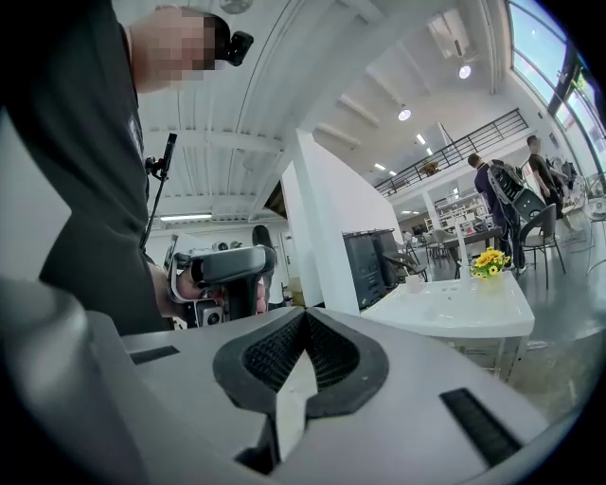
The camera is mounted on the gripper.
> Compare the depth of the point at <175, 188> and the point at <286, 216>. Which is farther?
point at <286, 216>
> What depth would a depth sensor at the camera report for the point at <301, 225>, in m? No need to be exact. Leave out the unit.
2.3
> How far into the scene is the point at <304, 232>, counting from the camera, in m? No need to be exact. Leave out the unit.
2.3
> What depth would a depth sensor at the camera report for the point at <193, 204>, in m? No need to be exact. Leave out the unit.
2.6
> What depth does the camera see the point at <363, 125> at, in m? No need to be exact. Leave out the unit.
5.1
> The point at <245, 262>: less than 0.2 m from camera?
yep
